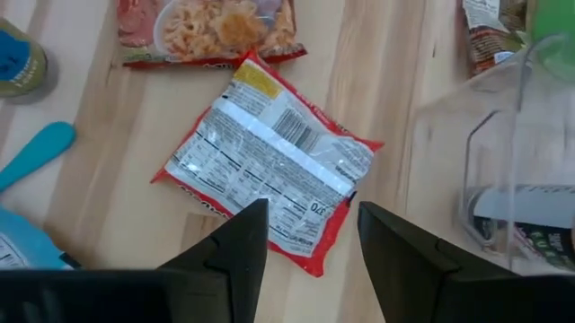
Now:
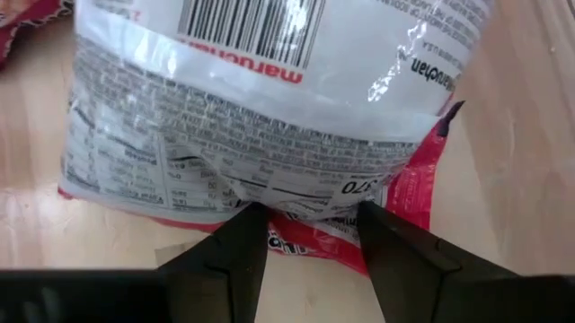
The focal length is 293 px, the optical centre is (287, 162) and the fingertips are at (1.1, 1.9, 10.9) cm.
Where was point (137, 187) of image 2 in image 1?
[217, 180]
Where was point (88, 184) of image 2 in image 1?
[192, 172]
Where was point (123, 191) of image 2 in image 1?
[207, 181]
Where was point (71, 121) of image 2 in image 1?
[201, 144]
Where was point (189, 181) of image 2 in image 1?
[244, 185]
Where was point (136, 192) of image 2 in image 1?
[214, 183]
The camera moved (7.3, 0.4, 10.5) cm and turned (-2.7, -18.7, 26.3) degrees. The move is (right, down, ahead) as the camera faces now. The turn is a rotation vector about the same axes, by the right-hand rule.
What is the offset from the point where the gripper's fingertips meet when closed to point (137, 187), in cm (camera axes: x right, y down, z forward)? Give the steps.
Match in image 1: (217, 180)
Lens distortion: small
Without the rotation = (217, 180) rotated by (2.7, 18.7, -26.3) degrees = (323, 173)
Disparity in x = 323 − 137 = 186 px
Pixels from centre = 323 − 287 = 36 px
Depth = (focal length × move right − pixels from centre × move ahead) / disparity = (293 × 7.3 − 36 × 10.5) / 186 = (2138.9 − 378) / 186 = 1760.9 / 186 = 9.5 cm
Right of the camera = (x − centre x) × depth / focal length = (137 − 287) × 9.5 / 293 = -4.9 cm
Down from the camera = (y − centre y) × depth / focal length = (187 − 162) × 9.5 / 293 = 0.8 cm
From the fingertips = (right, down, depth) − fingertips = (-4.9, 0.8, 9.5) − (1.1, 1.9, 10.9) = (-6.0, -1.1, -1.4) cm
Between the fingers? no
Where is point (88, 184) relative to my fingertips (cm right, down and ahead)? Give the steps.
Match in image 1: (192, 172)
Lens distortion: small
Without the rotation = (192, 172) rotated by (2.7, 18.7, -26.3) degrees = (298, 176)
Disparity in x = 298 − 88 = 210 px
Pixels from centre = 298 − 287 = 11 px
Depth = (focal length × move right − pixels from centre × move ahead) / disparity = (293 × 7.3 − 11 × 10.5) / 210 = (2138.9 − 115.5) / 210 = 2023.4 / 210 = 9.6 cm
Right of the camera = (x − centre x) × depth / focal length = (88 − 287) × 9.6 / 293 = -6.5 cm
Down from the camera = (y − centre y) × depth / focal length = (184 − 162) × 9.6 / 293 = 0.7 cm
From the fingertips = (right, down, depth) − fingertips = (-6.5, 0.7, 9.6) − (1.1, 1.9, 10.9) = (-7.6, -1.2, -1.3) cm
Between the fingers? no
